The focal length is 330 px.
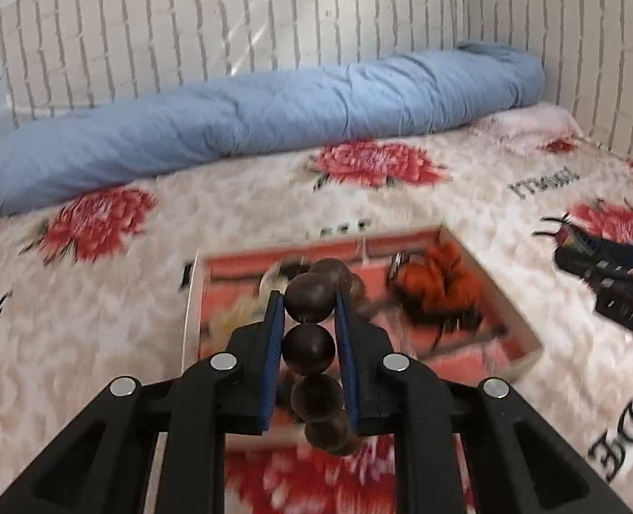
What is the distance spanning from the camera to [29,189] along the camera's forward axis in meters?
0.53

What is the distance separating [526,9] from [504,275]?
111.7 cm

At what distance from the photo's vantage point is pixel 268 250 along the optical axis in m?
0.41

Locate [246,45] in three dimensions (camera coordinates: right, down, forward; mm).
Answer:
(-233, -696, 913)

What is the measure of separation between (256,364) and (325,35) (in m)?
1.20

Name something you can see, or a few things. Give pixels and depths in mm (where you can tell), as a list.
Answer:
- shallow red-lined tray (506, 308): 318 mm
- dark brown wooden bead bracelet (308, 346)

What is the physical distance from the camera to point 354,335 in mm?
95

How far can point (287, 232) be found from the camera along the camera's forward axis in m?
0.47

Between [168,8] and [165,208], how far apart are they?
0.74 metres

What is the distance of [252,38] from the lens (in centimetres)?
90.6

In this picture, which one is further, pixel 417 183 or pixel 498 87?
pixel 498 87

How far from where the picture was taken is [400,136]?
79.0 cm

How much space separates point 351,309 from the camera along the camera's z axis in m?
0.11

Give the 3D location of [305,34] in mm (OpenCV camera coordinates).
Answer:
(-36, -762, 952)

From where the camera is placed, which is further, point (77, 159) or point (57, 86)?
point (57, 86)

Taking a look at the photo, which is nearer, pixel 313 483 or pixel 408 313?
pixel 313 483

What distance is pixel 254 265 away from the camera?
41.1 cm

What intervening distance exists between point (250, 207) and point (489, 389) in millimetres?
503
